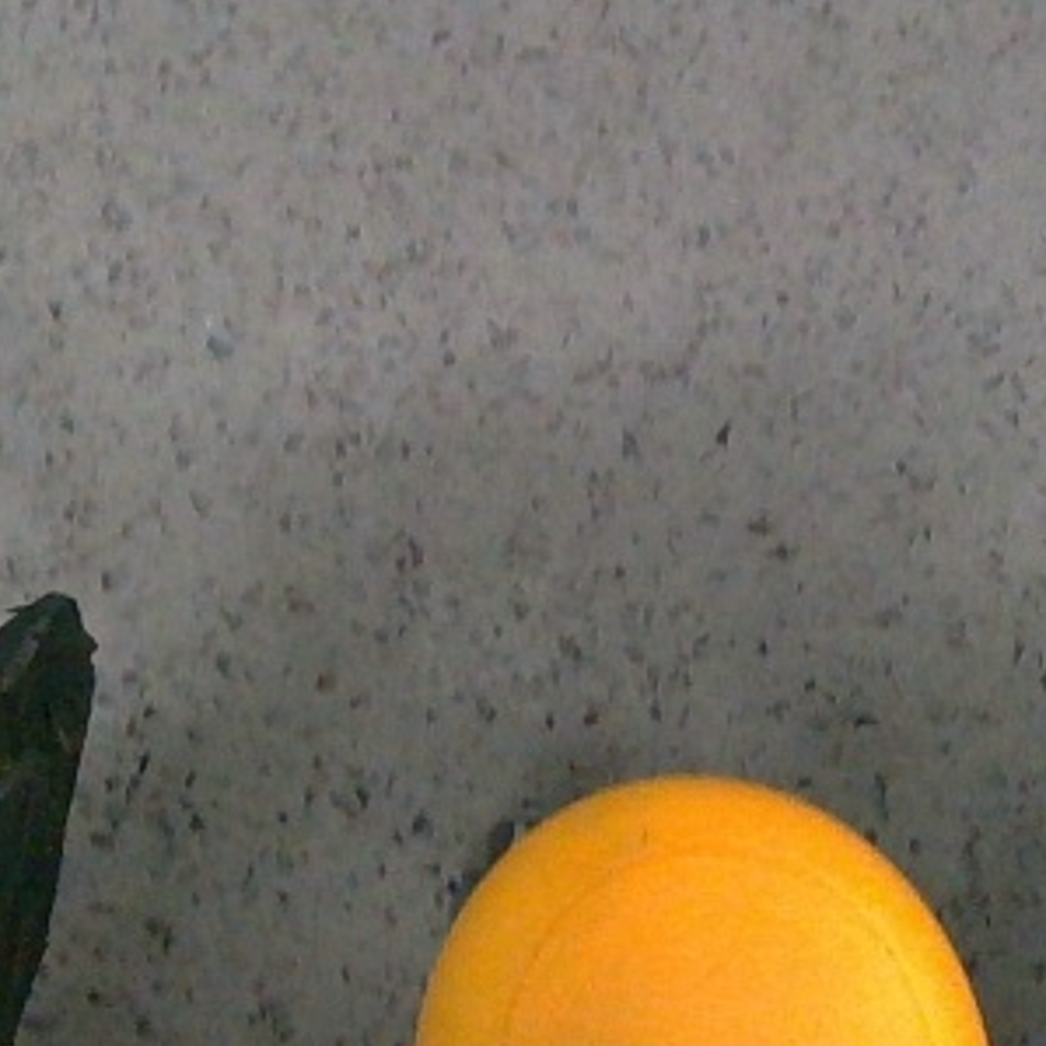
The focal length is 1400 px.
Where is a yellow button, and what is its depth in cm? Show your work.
Location: (690, 960)
Edges: (439, 960), (956, 960)
Span in the image = 956 - 439 = 517 px
Actual span ≈ 3.4 cm
Distance from the camera = focal length * actual span / span in the image = 1400 * 3.4 / 517 = 9.2 cm
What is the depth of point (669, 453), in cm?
18.9
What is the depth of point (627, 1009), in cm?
8.3
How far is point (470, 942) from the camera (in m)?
0.090
